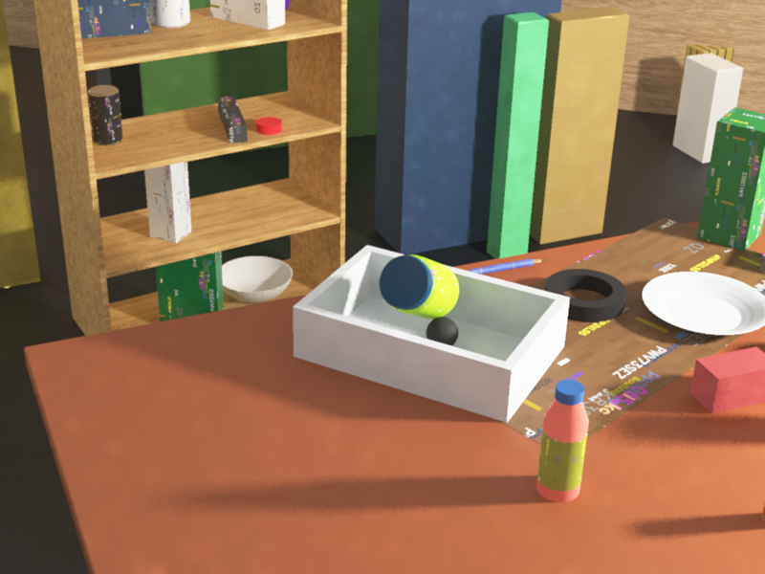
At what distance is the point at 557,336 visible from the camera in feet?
5.018

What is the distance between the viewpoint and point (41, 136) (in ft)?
12.958

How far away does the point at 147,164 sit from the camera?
2535 mm

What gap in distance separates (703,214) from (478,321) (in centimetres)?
47.2

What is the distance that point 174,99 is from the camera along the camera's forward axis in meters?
3.682

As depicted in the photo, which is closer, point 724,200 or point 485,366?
point 485,366

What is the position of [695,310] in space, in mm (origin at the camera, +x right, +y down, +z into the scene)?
(442, 33, 1654)

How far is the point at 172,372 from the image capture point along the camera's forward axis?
1493 millimetres

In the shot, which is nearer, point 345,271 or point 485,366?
point 485,366

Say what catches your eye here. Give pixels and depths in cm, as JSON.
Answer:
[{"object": "plate", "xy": [706, 303], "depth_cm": 167.2}, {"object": "box", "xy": [735, 182], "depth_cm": 179.0}]

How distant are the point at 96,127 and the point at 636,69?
90.09 inches

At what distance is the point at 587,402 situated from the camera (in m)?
1.455

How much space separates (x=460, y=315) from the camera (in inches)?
63.41

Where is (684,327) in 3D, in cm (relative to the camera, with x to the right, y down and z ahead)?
(40.5, 5.5, 157.6)

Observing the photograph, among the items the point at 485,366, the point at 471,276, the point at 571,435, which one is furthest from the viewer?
the point at 471,276

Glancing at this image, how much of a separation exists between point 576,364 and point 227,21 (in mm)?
1453

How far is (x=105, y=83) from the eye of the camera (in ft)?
13.229

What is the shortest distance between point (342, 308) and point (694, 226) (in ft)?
2.137
